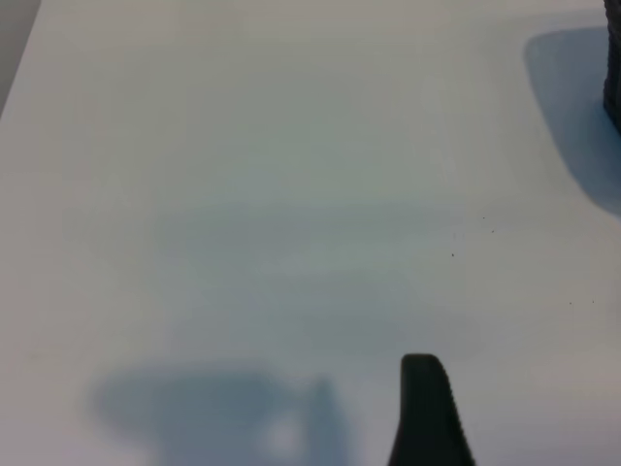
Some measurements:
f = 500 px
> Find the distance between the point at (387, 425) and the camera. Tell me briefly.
I'd say 30.5 cm.
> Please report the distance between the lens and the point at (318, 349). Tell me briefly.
It's roughly 33.2 cm from the lens.
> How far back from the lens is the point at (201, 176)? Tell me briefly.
It's about 41.4 cm away.
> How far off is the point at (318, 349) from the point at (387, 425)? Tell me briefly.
My estimate is 6.3 cm.
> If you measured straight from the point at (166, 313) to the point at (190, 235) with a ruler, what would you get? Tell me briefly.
I get 6.3 cm.
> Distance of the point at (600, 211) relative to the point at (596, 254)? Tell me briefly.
It comes to 3.9 cm.
